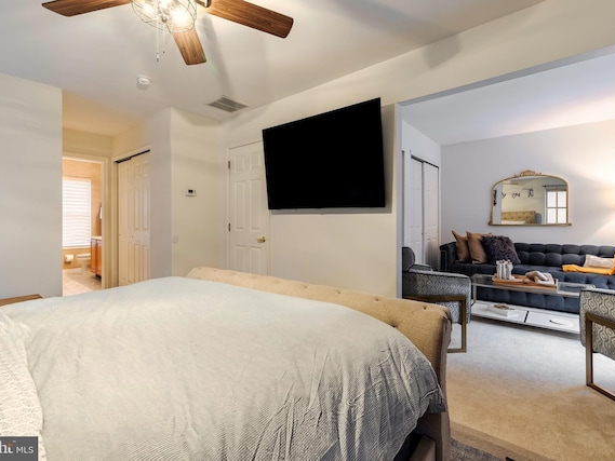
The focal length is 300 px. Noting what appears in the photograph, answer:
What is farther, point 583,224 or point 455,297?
point 583,224

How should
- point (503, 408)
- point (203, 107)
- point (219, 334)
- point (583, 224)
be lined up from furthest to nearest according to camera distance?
1. point (583, 224)
2. point (203, 107)
3. point (503, 408)
4. point (219, 334)

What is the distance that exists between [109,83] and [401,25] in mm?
2802

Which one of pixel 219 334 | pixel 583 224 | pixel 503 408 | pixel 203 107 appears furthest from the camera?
pixel 583 224

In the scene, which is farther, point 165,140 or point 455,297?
point 165,140

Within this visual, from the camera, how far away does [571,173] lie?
468cm

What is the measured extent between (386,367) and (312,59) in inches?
99.0

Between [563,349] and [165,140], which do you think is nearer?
[563,349]

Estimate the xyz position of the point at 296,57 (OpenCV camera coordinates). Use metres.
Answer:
(-0.09, -1.48, 2.55)

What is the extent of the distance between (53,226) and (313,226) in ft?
8.73

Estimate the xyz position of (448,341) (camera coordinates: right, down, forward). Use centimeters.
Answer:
(58, 46, 122)

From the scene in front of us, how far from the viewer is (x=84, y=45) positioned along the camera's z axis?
2.38 metres

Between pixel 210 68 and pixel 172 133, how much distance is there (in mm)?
1188

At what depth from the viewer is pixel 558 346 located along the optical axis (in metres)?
2.93

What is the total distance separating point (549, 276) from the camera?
3385 millimetres

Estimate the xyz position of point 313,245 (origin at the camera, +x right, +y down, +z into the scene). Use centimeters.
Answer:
(7, 16, 319)

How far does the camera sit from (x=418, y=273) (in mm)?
3023

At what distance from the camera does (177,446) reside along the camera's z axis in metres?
0.56

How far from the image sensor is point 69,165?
691 cm

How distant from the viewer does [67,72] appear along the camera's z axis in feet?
9.19

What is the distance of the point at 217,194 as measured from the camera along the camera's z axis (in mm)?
4117

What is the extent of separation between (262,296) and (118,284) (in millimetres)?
4351

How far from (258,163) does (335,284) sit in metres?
1.75
